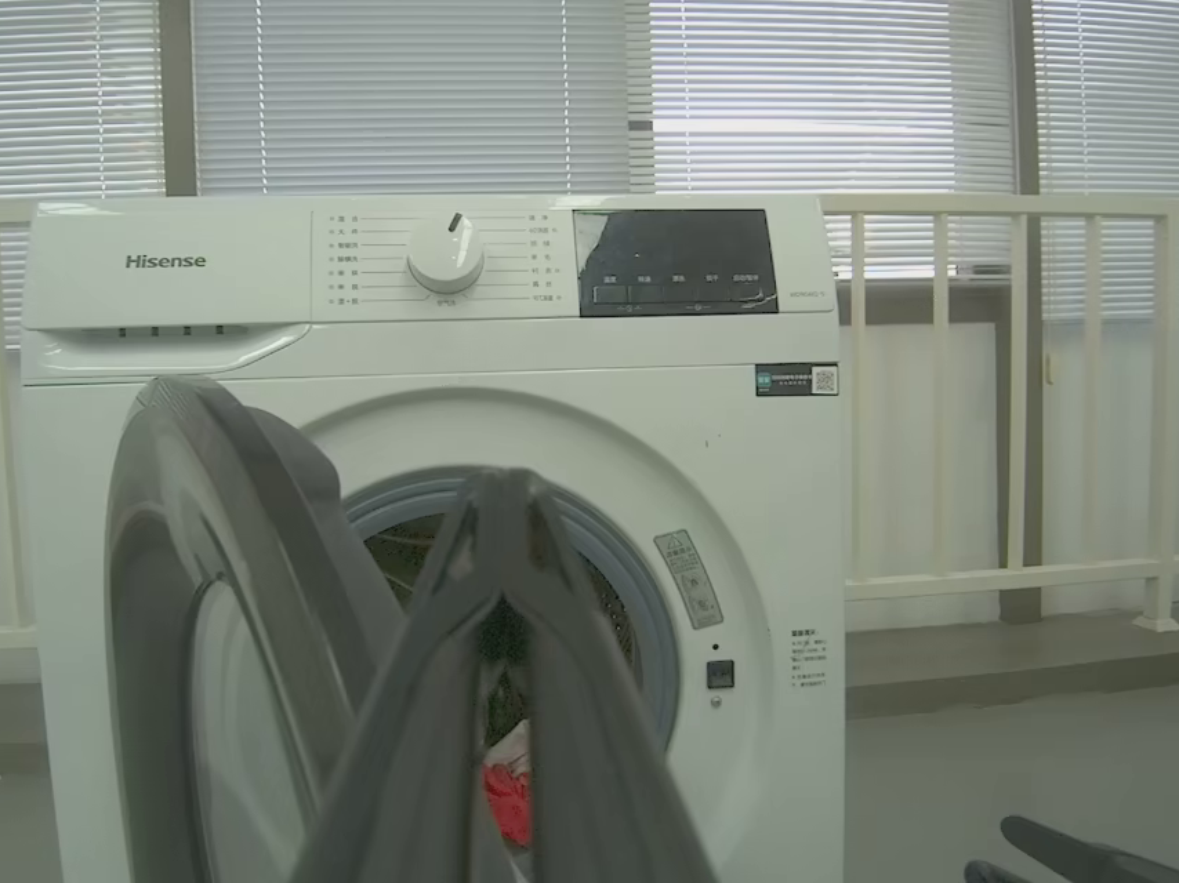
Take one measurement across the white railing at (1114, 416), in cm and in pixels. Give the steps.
True span ~ 91.1 cm
Edge pixels: (1114, 196), (1114, 580)
Apparent span = 580 - 196 = 384 px
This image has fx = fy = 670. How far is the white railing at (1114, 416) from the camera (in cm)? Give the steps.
Depth = focal length * true span / apparent span = 670 * 91.1 / 384 = 159.0 cm
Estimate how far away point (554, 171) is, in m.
1.527
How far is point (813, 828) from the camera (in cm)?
52.2
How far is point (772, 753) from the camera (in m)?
0.519
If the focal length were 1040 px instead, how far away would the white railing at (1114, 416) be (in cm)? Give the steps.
Depth = focal length * true span / apparent span = 1040 * 91.1 / 384 = 246.7 cm
